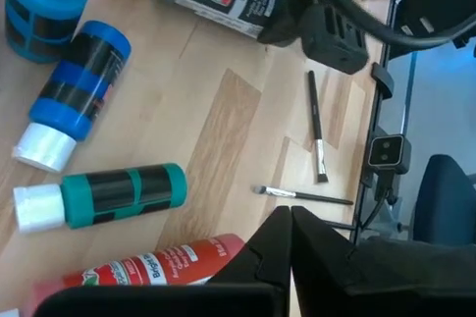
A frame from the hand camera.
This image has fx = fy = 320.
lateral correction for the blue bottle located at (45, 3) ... Left: 11.6 cm
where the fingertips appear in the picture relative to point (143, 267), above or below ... Above
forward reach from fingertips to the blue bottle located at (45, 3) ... 6.9 cm
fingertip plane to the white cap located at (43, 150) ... 7.4 cm
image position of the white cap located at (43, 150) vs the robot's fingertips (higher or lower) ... Higher
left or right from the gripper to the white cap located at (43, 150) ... Left
